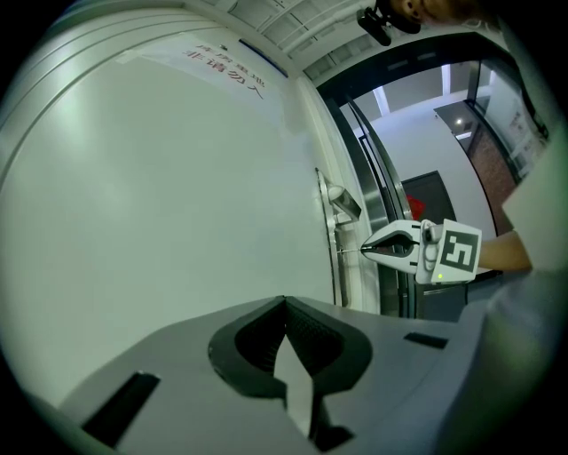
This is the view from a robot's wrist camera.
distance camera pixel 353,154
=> 623 mm
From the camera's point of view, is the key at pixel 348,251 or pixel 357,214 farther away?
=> the key at pixel 348,251
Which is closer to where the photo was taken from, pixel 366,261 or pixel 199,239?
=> pixel 199,239
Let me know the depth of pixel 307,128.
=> 352 mm
